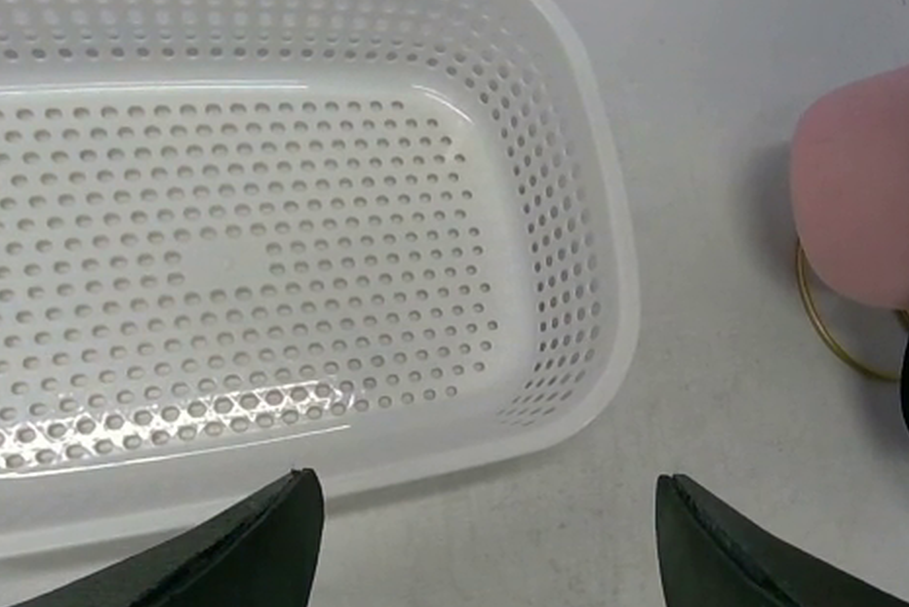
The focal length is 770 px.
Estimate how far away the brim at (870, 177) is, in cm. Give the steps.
Actual size ≈ 11.9 cm
Opposite edges: (848, 297), (891, 72)
Size in the image = sqrt((891 - 848)^2 + (297 - 72)^2) = 229 px
Distance = focal length * actual size / size in the image = 770 * 11.9 / 229 = 40.0 cm
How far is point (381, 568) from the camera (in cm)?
38.6
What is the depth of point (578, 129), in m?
0.370
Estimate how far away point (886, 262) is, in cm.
40.9
